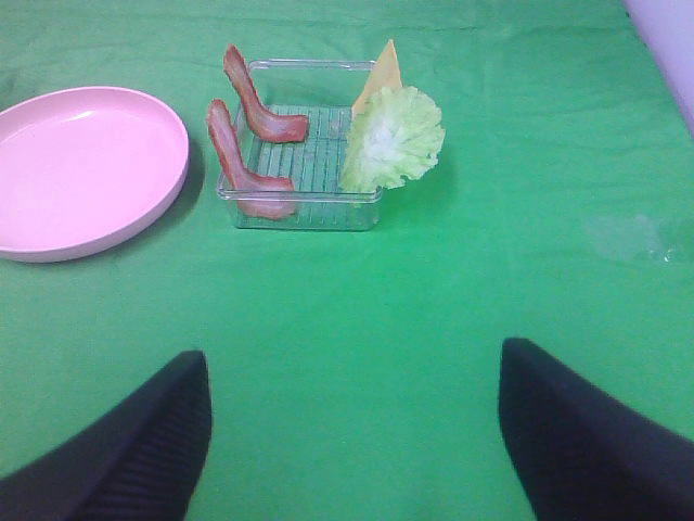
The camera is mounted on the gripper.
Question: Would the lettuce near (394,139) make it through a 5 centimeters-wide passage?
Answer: no

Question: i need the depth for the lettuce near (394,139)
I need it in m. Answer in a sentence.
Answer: The distance from the camera to the lettuce near (394,139) is 0.446 meters.

